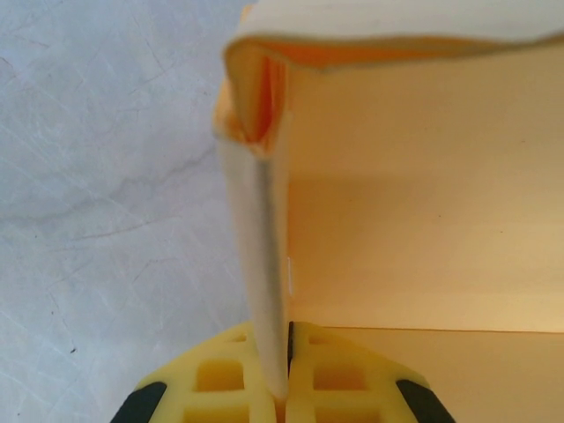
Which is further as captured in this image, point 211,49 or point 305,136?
point 211,49

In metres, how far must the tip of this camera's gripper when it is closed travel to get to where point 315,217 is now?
0.042

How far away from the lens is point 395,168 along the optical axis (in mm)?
112

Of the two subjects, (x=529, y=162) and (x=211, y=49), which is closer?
(x=529, y=162)

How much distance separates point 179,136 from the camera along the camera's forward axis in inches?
5.20

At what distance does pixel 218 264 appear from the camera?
0.126 metres

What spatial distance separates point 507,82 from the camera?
0.359 feet

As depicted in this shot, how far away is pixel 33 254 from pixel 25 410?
5.8cm

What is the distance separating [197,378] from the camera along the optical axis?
64mm

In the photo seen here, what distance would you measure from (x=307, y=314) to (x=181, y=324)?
46mm

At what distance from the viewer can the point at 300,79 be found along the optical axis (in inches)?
4.42

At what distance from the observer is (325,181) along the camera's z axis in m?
0.114

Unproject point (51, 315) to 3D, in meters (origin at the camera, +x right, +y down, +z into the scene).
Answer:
(-0.086, 0.039, 0.131)

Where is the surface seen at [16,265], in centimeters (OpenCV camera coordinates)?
(-10.2, 2.1, 13.4)

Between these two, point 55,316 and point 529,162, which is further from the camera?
point 55,316

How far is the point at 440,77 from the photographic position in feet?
0.360

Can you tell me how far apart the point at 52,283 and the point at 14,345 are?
0.090 ft

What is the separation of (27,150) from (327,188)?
12.0cm

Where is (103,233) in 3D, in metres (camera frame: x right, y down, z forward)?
(-0.066, 0.008, 0.132)

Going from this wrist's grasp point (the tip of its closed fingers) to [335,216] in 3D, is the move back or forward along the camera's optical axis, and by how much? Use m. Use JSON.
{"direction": "forward", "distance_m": 0.022}

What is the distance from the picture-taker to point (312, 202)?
115 mm

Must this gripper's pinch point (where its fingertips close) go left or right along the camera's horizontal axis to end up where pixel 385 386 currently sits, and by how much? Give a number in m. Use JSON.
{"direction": "right", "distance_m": 0.018}

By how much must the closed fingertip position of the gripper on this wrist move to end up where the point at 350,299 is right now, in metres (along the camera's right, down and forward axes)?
(0.024, -0.006, 0.025)

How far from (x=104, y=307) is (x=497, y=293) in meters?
0.140

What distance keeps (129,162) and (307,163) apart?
2.74 inches
